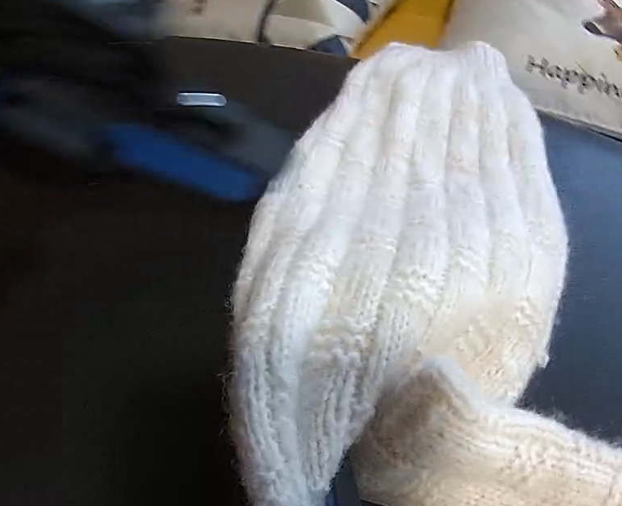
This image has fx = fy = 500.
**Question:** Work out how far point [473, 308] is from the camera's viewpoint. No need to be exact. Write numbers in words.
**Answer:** Fourteen centimetres

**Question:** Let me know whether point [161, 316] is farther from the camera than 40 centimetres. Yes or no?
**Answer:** No

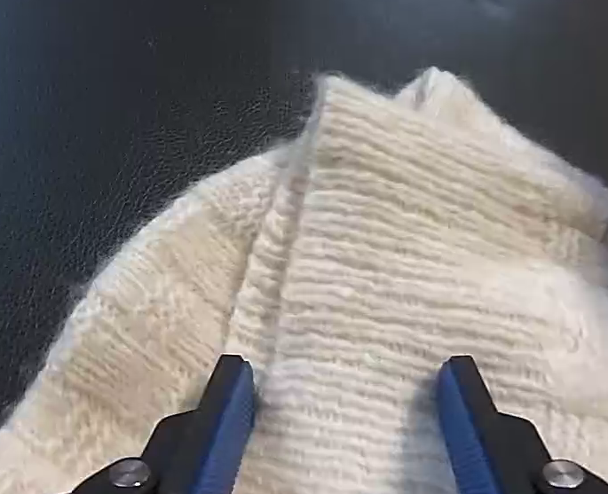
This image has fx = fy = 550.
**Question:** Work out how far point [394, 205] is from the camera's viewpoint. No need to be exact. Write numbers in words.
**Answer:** Fourteen centimetres

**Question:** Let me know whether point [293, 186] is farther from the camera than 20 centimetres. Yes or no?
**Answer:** No

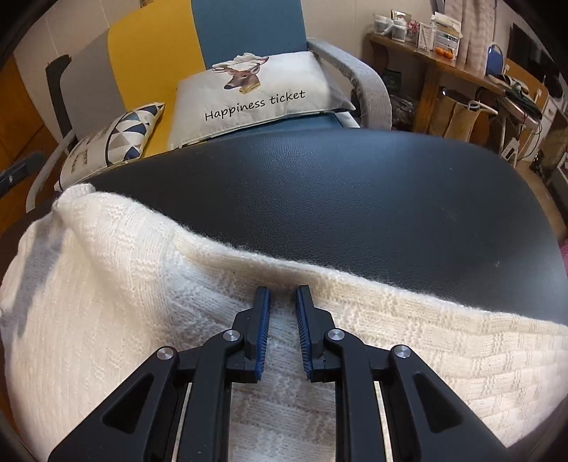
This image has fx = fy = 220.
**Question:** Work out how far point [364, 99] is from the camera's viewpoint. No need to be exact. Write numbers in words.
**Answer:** Thirty-five centimetres

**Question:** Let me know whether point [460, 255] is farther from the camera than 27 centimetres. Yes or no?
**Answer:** No

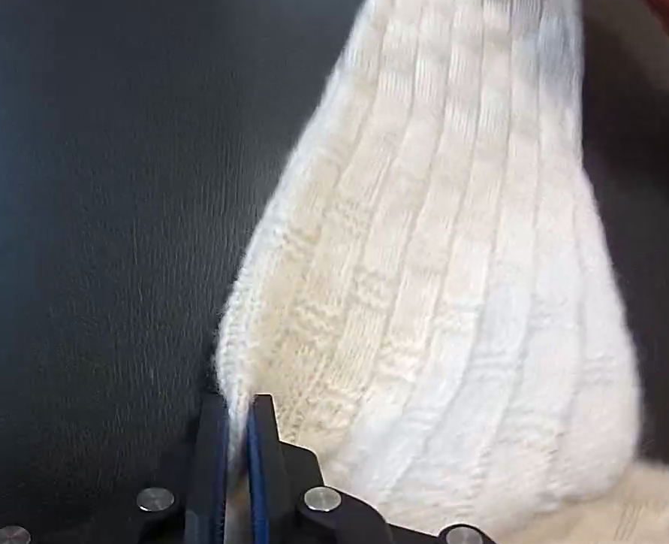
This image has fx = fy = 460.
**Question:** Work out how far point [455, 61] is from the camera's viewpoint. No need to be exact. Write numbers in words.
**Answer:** Twenty centimetres

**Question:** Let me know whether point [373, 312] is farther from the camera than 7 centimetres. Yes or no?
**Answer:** Yes

